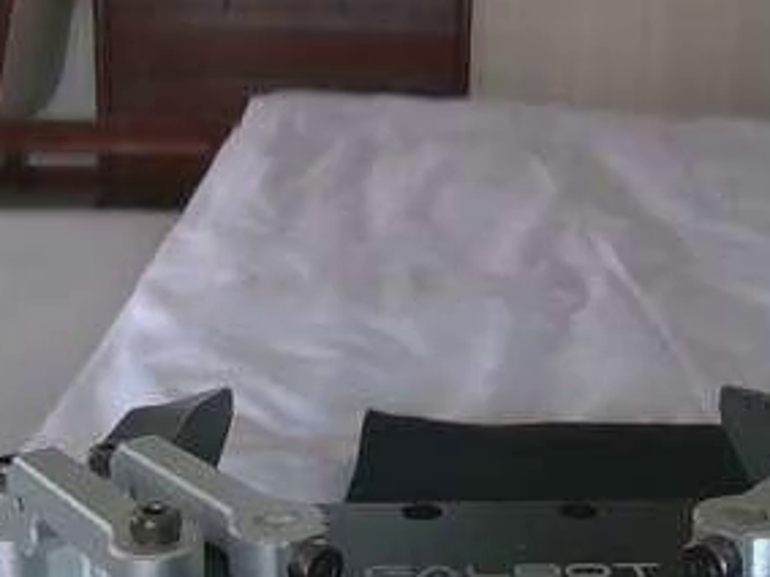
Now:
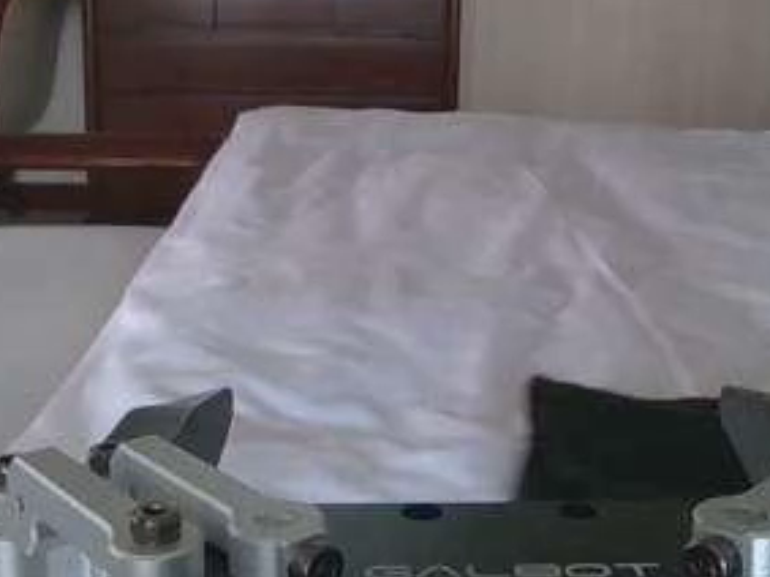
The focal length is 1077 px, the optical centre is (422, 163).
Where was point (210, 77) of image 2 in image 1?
[223, 59]
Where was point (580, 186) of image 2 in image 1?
[593, 179]
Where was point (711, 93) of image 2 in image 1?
[724, 78]
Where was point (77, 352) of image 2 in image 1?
[88, 343]
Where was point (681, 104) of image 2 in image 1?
[693, 89]
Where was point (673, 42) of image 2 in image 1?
[686, 26]
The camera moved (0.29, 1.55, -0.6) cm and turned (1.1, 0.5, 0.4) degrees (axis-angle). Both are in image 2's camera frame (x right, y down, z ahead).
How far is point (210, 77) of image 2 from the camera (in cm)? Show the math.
Match in image 1: (223, 59)
Lens distortion: small
Without the rotation = (223, 59) rotated by (-1.1, -0.5, -0.4) degrees = (213, 81)
Shift in y = 81 - 77 = 4 px, too small to triangulate
Depth by eye ≈ 330.8 cm
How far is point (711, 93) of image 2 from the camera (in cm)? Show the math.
Match in image 1: (724, 78)
Lens distortion: small
Without the rotation = (724, 78) rotated by (-1.1, -0.5, -0.4) degrees = (713, 97)
Shift in y = 97 - 93 = 4 px, too small to triangulate
Depth by eye ≈ 396.4 cm
